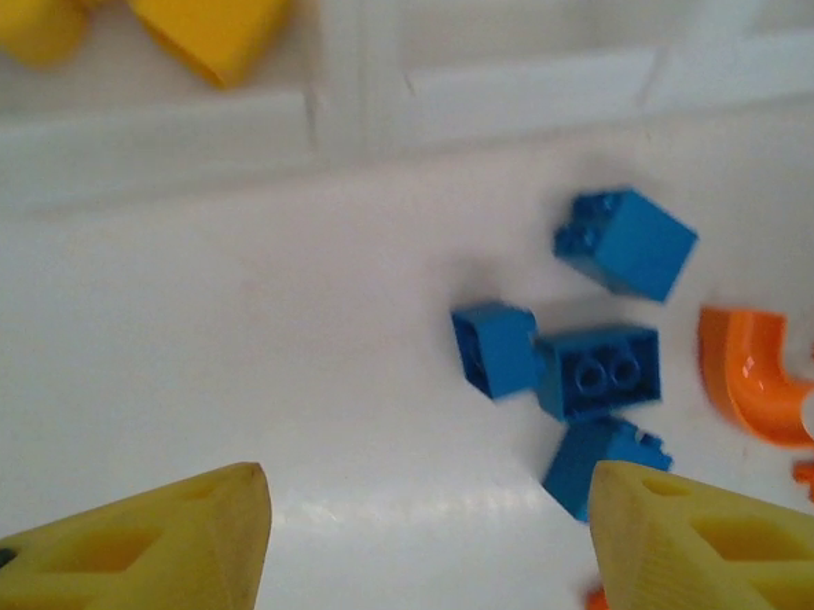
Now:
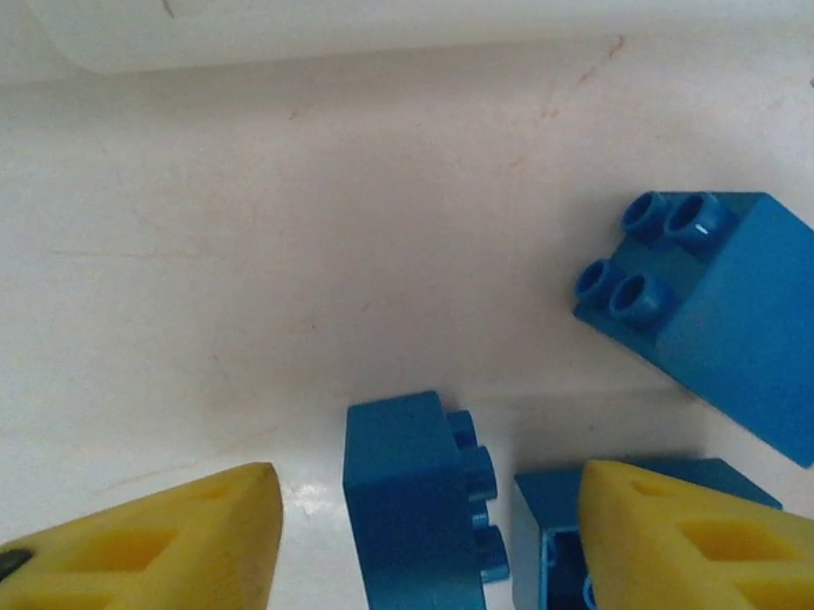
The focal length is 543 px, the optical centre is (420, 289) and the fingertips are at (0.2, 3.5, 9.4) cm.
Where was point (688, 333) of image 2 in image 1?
[606, 249]
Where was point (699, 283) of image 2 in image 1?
[608, 228]
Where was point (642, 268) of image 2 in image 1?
[584, 227]
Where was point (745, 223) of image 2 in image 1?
[625, 202]
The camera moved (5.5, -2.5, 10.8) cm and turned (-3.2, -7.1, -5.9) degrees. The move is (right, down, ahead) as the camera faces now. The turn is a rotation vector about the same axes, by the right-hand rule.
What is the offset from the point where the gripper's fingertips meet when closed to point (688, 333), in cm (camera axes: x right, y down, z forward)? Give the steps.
Same point in image 1: (606, 249)
Lens distortion: small
With the camera's turn undone = (606, 249) rotated by (3.2, 7.1, 5.9) degrees = (691, 240)
Disparity in y = 240 - 333 = -93 px
Pixels from centre = 240 - 289 = -49 px
Depth = (focal length · move down - pixels from centre · move ahead) / disparity = (543 · (-2.5) - (-49) · 10.8) / (-93) = (-1357.5 - (-529.2)) / (-93) = -828.3 / (-93) = 8.9 cm
Right of the camera = (x - centre x) · depth / focal length = (688 - 420) · 8.9 / 543 = 4.4 cm
Down from the camera = (y - centre y) · depth / focal length = (333 - 289) · 8.9 / 543 = 0.7 cm
Offset = (right, down, depth) - fingertips = (4.4, 0.7, 8.9) - (0.2, 3.5, 9.4) = (4.2, -2.8, -0.5) cm
Between the fingers? no
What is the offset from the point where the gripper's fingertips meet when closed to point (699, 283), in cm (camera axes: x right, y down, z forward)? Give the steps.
Same point in image 1: (608, 228)
Lens distortion: too large to triangulate
Depth ≈ 8.4 cm
Right of the camera = (x - centre x) · depth / focal length = (699 - 420) · 8.4 / 543 = 4.3 cm
Down from the camera = (y - centre y) · depth / focal length = (283 - 289) · 8.4 / 543 = -0.1 cm
Offset = (right, down, depth) - fingertips = (4.3, -0.1, 8.4) - (0.2, 3.5, 9.4) = (4.1, -3.6, -1.0) cm
Between the fingers? no
